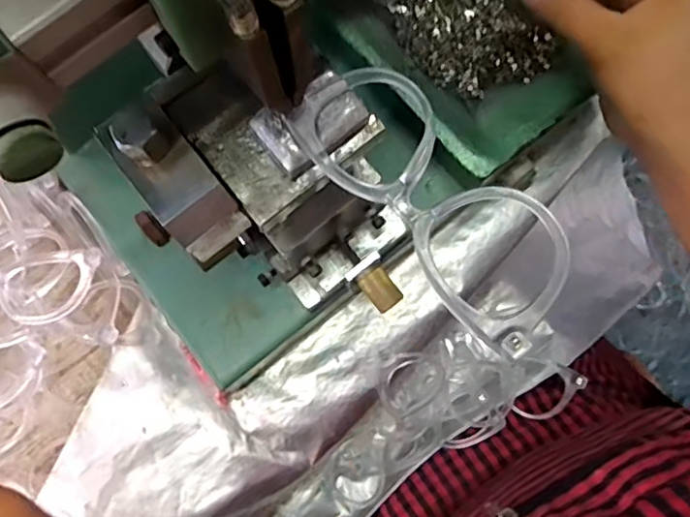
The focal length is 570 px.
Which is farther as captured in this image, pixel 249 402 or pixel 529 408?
pixel 529 408

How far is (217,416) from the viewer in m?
0.418

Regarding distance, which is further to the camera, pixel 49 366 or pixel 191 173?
pixel 49 366

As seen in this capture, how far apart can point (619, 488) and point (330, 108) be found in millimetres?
233

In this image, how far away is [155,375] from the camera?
1.377 ft

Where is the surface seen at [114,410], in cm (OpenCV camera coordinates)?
(-16.6, 11.0, 40.9)

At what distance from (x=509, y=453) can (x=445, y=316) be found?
144 millimetres

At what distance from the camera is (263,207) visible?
0.843 ft

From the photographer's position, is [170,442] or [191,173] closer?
[191,173]

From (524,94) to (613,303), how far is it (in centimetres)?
39.8

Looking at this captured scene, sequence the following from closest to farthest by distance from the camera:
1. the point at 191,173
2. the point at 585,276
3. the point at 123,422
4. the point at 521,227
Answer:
1. the point at 191,173
2. the point at 123,422
3. the point at 521,227
4. the point at 585,276

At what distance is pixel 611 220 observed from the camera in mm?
867

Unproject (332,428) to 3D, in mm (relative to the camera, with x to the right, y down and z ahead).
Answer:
(-9, 129, 429)

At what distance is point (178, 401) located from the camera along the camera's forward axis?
1.367 feet

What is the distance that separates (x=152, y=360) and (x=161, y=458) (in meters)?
0.070

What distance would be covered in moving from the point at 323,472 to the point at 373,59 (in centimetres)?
37.7

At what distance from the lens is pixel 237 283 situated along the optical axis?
1.290ft

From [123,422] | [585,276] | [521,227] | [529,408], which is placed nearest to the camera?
[123,422]

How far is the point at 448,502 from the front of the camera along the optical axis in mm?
465

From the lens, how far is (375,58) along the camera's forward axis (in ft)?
1.320

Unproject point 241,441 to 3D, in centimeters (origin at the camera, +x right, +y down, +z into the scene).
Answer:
(-7.6, 13.4, 41.5)

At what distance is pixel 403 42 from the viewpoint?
16.50 inches

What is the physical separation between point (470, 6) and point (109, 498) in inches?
17.35
